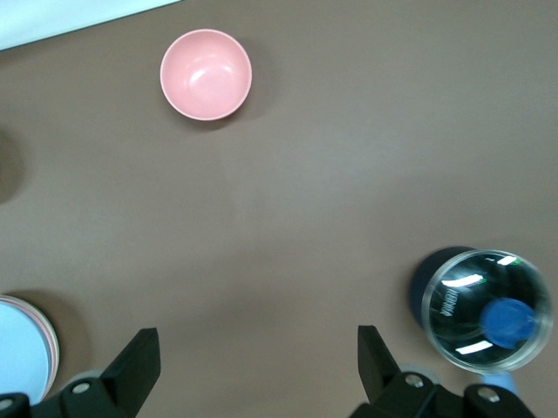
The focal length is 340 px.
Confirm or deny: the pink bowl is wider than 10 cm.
Yes
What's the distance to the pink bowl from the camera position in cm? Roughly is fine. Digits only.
55
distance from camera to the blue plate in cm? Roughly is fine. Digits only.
53
